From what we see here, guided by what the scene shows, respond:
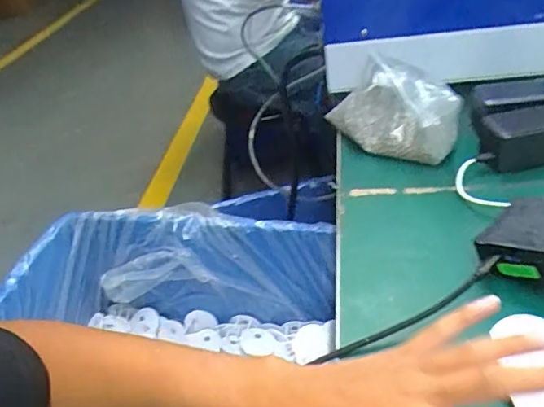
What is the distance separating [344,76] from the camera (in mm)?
663

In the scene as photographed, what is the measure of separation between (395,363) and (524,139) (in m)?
0.34

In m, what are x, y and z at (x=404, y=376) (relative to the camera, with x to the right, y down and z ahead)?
(0.078, 0.102, 0.292)

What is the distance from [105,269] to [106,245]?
0.04 meters

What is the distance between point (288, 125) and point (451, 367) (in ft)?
3.36

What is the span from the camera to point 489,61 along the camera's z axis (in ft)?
2.02

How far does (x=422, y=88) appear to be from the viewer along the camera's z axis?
0.53 meters

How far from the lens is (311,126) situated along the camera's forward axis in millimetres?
1310

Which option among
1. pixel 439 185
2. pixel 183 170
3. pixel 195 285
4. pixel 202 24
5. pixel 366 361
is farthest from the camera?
pixel 183 170

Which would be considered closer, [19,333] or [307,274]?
[19,333]

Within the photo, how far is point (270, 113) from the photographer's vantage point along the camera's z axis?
117.9cm

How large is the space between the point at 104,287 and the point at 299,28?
0.73 metres

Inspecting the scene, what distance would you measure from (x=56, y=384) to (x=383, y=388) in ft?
0.71

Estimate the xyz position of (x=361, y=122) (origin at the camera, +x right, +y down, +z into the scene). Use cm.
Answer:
(10.7, -9.7, 59.1)

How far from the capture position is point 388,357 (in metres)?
0.32

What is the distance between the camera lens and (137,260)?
2.589 feet

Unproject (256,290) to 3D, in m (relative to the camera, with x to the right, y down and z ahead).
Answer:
(-0.027, 0.146, 0.831)

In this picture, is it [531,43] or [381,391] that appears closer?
[381,391]

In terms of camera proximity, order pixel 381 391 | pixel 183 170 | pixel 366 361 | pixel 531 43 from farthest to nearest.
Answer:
pixel 183 170 > pixel 531 43 > pixel 366 361 > pixel 381 391

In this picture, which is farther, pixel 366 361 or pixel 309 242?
pixel 309 242

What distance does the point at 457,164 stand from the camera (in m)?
0.54

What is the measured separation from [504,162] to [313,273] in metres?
0.36

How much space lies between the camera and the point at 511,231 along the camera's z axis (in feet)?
1.34
